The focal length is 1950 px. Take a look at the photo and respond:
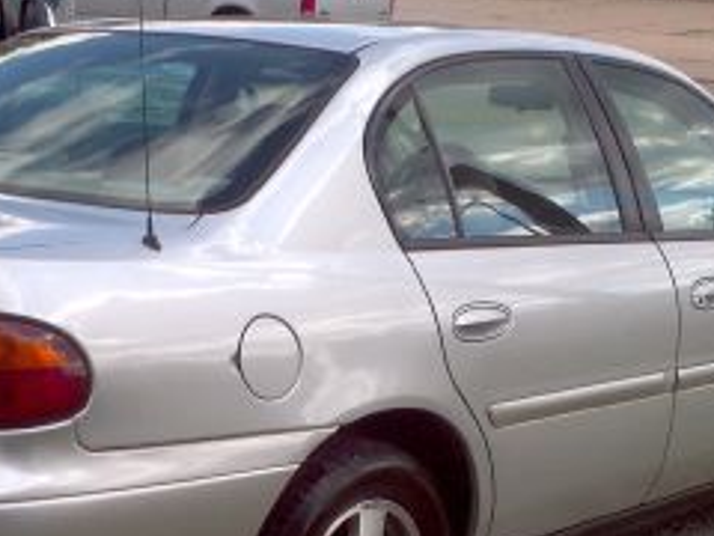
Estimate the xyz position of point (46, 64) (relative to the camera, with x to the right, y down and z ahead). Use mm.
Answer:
(-775, -507, 4863)

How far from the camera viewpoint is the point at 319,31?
4.85 metres

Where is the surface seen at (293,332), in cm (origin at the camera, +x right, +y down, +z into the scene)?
(-13, 13, 388)

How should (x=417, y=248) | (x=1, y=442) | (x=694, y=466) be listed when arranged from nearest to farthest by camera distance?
1. (x=1, y=442)
2. (x=417, y=248)
3. (x=694, y=466)

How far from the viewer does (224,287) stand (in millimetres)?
3799

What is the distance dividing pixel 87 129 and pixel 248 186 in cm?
56

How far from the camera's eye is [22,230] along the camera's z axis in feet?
12.6

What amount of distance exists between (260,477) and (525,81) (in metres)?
1.62

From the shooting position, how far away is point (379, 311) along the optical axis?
13.4ft

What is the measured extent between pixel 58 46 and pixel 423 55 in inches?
37.9

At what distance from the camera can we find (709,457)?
206 inches

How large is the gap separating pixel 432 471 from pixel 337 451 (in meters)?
0.42

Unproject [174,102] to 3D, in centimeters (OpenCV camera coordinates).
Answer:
(-43, -38, 454)

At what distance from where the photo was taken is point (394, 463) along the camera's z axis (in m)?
4.10

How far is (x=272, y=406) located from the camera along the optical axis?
3818mm

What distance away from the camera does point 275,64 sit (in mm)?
4619

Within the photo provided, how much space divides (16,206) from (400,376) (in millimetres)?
890

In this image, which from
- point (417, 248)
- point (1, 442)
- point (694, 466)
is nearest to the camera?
point (1, 442)

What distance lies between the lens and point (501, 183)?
15.5 feet

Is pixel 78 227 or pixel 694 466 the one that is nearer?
pixel 78 227

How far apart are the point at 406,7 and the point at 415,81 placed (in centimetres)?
3816

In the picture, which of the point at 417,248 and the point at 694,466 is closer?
the point at 417,248

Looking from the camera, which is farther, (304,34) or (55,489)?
(304,34)
